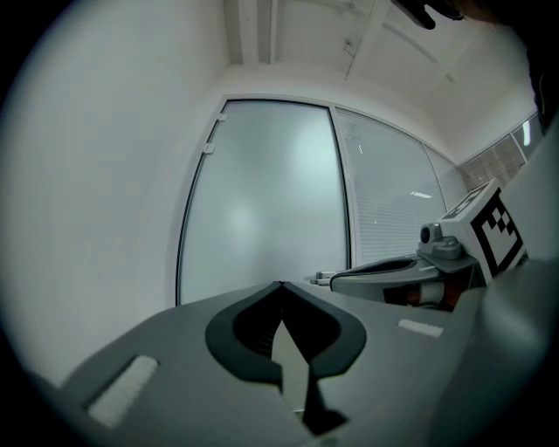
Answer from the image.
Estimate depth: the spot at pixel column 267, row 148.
71.3 centimeters.
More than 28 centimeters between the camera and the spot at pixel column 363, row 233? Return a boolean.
True
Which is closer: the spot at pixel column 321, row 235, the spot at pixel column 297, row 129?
The spot at pixel column 321, row 235.
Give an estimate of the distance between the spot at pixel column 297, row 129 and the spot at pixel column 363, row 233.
75.6 centimeters.
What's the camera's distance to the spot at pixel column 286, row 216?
63.1 centimeters.
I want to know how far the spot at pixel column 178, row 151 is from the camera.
58.2 centimeters.
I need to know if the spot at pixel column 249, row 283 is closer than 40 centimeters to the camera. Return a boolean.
False
